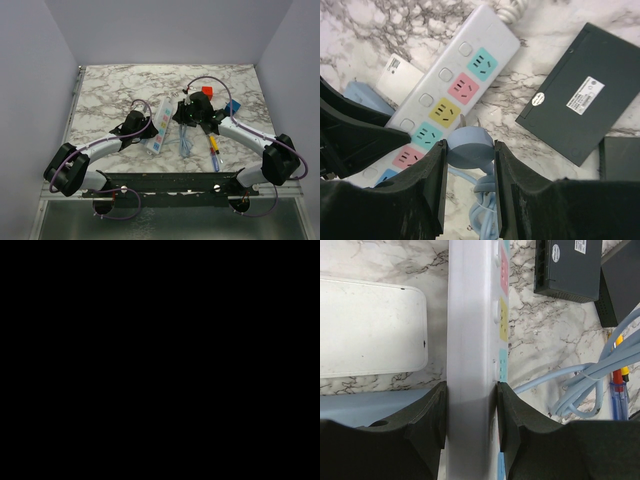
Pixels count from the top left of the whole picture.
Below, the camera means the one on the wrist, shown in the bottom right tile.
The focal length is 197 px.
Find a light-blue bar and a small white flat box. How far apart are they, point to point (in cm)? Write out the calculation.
Light-blue bar: pixel (365, 407), depth: about 14.3 cm
Small white flat box: pixel (370, 332), depth: about 14.6 cm
Offset across the image: about 5.6 cm
Depth offset = 14.6 - 14.3 = 0.3 cm
Distance = sqrt(offset across the image^2 + depth offset^2) = sqrt(5.6^2 + 0.3^2) = 5.6 cm
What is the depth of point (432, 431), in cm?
8.9
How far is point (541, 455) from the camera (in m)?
0.045
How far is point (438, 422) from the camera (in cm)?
10.2
